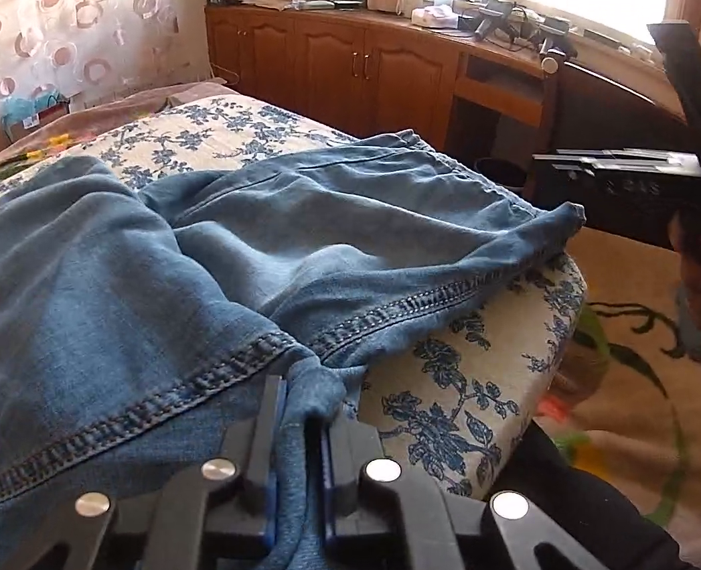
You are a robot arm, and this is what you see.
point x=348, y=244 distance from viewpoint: 25.8cm.
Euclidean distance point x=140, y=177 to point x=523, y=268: 32.9cm.
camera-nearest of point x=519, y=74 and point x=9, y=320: Point x=9, y=320.
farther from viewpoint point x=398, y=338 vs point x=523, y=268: Point x=523, y=268.
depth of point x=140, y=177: 33.3cm.
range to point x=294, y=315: 18.5cm.
